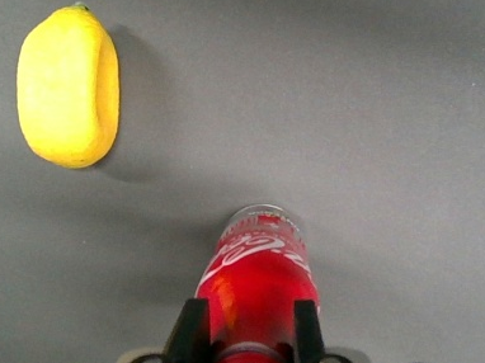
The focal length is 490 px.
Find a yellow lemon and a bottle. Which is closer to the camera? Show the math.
Yellow lemon: pixel (66, 86), depth ~ 24.0 cm
Bottle: pixel (260, 281), depth ~ 17.0 cm
Comparison: 17.0 < 24.0
Closer: bottle
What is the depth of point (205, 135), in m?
0.30
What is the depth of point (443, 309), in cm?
31.4
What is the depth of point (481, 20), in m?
0.30
